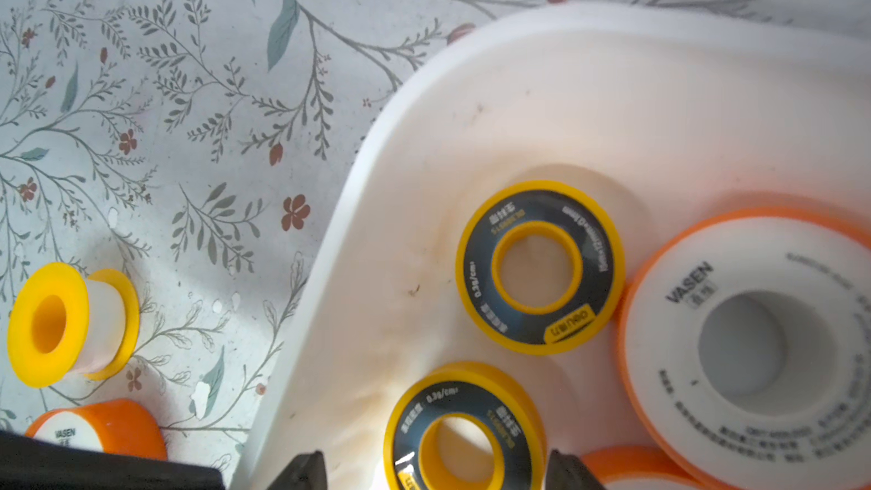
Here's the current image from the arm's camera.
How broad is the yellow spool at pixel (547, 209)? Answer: Approximately 5.3 centimetres
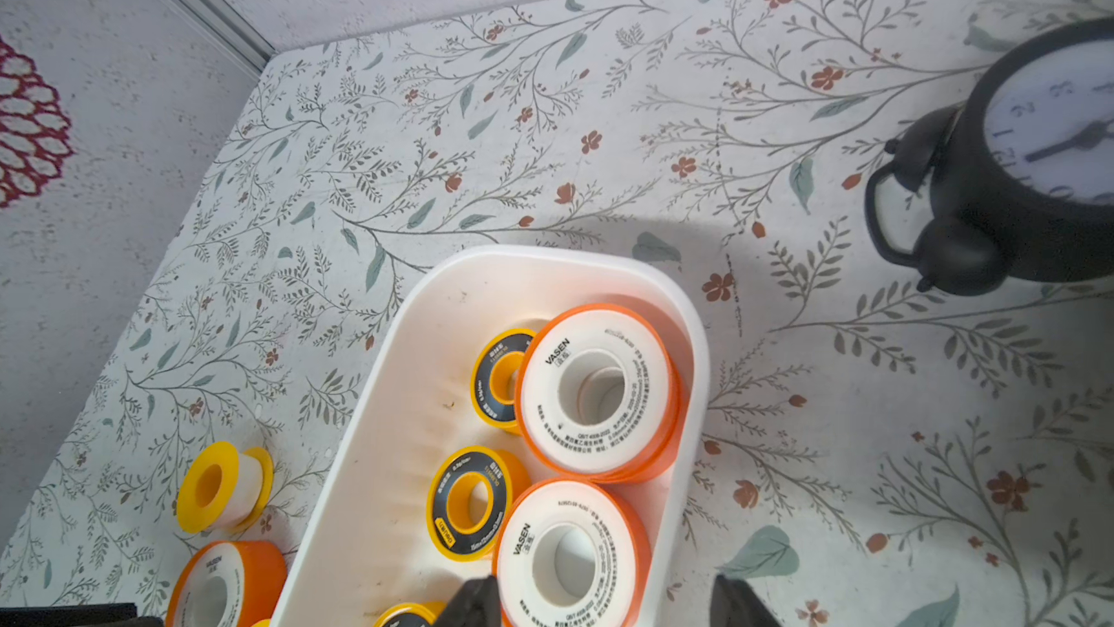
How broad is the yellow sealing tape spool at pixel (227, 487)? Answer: Approximately 6.1 centimetres
